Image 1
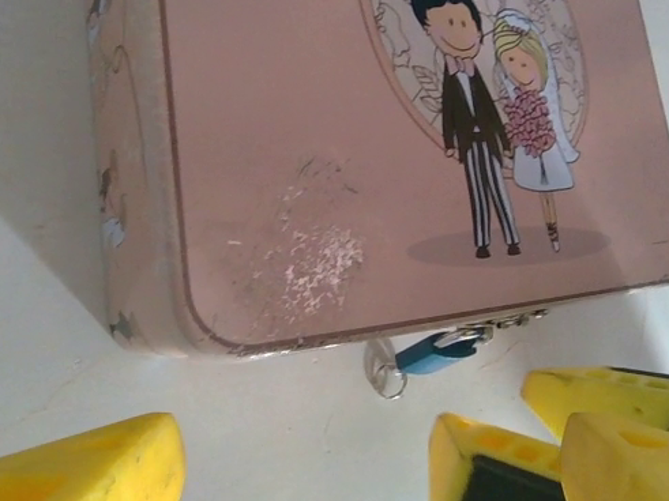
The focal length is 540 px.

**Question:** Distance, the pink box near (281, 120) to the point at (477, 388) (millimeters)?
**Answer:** 192 mm

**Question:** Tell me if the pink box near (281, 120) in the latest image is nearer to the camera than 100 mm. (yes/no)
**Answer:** no

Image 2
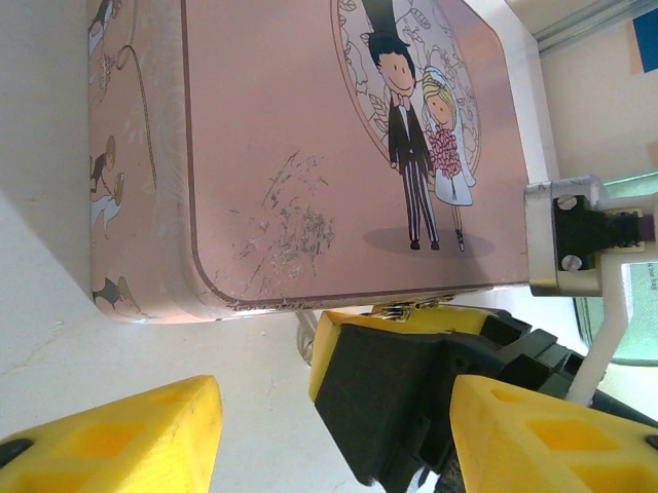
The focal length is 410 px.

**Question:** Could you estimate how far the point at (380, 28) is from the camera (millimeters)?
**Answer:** 170 mm

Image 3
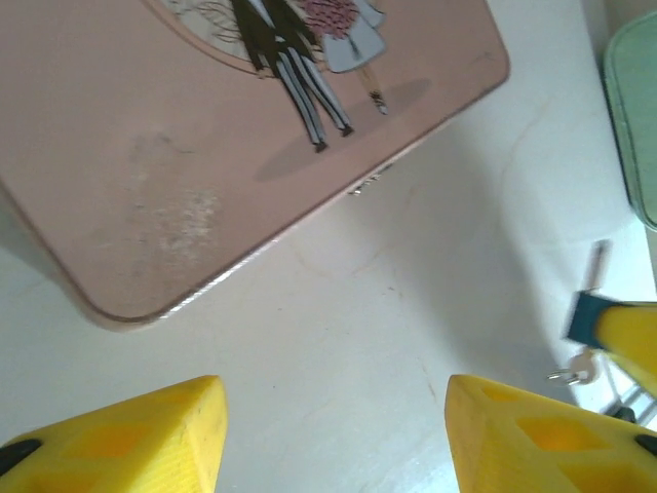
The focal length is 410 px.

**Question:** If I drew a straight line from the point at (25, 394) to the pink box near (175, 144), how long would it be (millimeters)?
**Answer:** 129 mm

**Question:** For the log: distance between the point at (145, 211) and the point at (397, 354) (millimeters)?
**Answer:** 207 mm

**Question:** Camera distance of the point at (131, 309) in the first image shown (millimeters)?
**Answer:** 156 mm

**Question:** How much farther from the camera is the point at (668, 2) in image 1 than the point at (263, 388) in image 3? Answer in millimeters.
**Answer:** 265 mm

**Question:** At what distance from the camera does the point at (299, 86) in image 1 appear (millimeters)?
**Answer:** 140 mm

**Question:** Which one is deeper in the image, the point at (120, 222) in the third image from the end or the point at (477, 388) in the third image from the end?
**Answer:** the point at (477, 388) in the third image from the end

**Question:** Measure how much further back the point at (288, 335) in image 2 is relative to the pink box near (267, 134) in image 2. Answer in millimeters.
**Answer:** 97 mm

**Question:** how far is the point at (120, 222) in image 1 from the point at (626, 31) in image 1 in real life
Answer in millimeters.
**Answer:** 235 mm

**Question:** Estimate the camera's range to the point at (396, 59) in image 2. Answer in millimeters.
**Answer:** 175 mm

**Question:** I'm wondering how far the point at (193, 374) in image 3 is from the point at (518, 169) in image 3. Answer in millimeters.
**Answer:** 330 mm

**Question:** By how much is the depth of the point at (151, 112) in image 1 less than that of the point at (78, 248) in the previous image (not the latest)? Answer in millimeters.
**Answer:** 29 mm

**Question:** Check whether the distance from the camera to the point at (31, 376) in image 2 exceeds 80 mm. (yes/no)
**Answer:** yes

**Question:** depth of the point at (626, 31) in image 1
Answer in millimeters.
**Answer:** 241 mm

